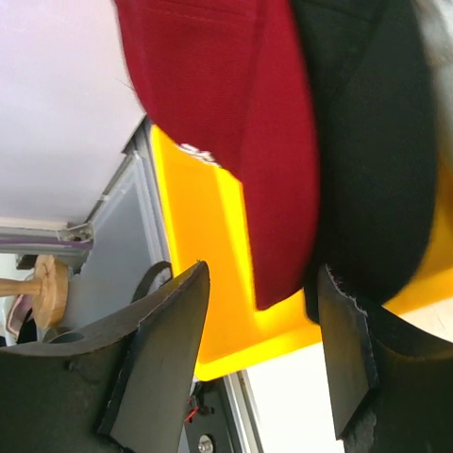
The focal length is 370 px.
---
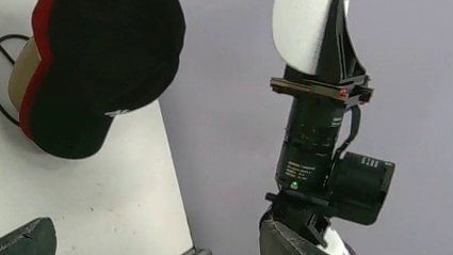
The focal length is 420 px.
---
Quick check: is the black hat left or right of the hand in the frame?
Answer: left
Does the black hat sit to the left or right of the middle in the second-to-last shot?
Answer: right
